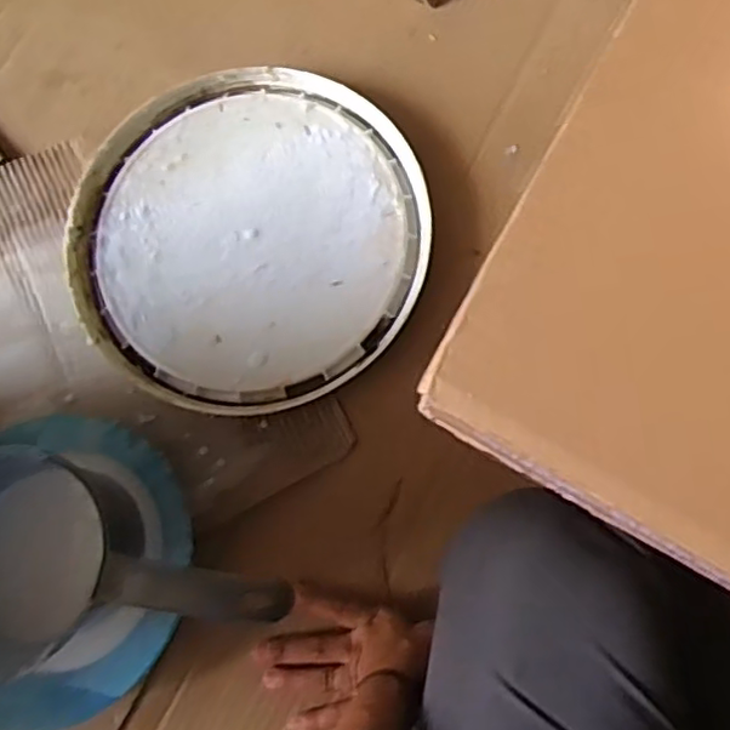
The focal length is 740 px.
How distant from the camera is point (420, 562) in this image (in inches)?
25.20

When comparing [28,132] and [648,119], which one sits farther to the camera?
[28,132]

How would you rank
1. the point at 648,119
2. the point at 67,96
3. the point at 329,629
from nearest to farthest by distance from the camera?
the point at 648,119 < the point at 329,629 < the point at 67,96

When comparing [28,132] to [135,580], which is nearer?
[135,580]

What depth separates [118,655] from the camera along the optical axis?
0.60 meters

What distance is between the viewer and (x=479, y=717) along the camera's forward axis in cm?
46.1

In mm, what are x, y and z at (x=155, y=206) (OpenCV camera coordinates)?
(-184, -146, 663)

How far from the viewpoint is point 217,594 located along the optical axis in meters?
0.60

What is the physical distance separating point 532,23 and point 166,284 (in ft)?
1.39

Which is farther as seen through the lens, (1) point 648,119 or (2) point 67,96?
(2) point 67,96

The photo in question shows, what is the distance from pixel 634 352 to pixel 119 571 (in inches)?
15.13

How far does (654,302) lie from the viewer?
326 mm

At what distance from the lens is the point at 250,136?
665mm

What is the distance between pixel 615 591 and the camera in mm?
457

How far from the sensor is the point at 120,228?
66.2cm

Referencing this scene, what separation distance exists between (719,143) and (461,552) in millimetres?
307

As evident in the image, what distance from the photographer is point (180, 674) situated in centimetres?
62.6

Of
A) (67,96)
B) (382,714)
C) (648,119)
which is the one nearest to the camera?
(648,119)

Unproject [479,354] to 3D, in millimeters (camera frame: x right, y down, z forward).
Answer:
(50, -7, 319)

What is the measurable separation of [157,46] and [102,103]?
75 millimetres

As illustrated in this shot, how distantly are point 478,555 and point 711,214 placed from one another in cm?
26.8

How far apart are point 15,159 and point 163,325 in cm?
23.1

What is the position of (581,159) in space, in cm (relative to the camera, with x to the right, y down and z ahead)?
(9.9, -9.4, 32.0)
